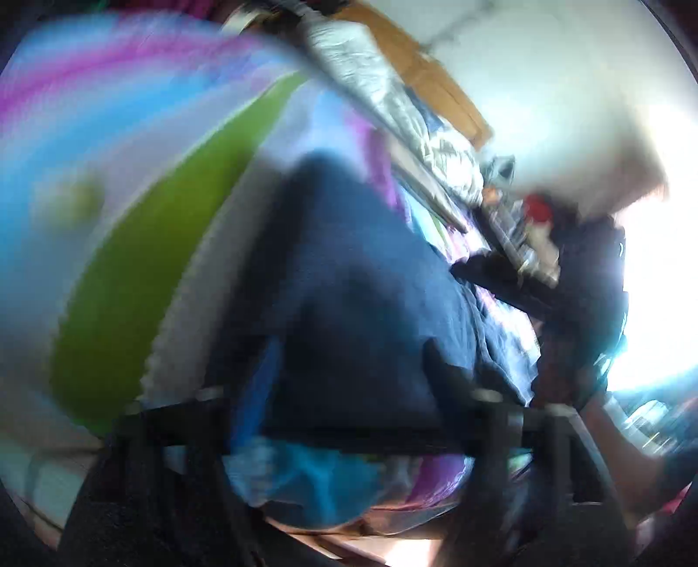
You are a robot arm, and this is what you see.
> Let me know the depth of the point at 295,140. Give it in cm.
31.4 cm.
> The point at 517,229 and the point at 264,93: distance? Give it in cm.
Around 194.7 cm.
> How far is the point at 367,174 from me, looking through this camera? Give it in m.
Close to 0.432 m.
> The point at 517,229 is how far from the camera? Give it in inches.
Looks like 65.8 in.
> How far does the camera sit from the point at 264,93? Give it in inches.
13.5 in or so.
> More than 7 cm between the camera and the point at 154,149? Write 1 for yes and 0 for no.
1
